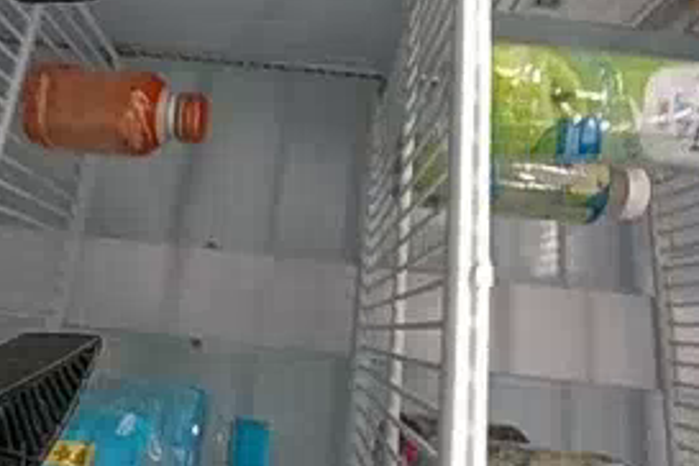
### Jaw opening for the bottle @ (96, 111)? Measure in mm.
about 57 mm

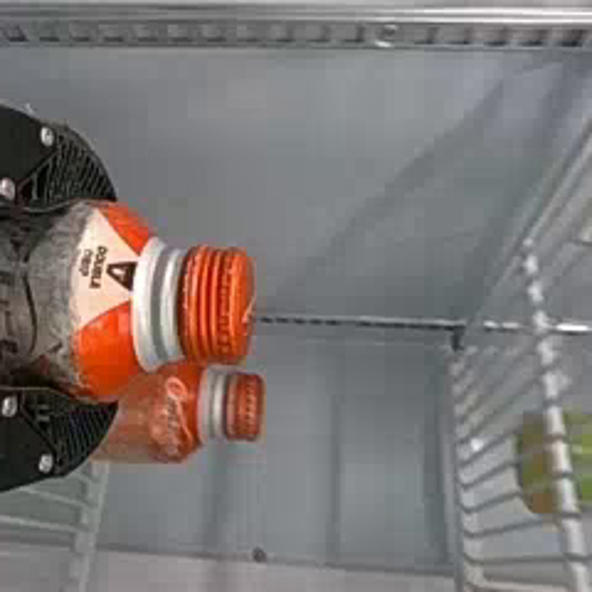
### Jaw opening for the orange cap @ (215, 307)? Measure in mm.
about 23 mm

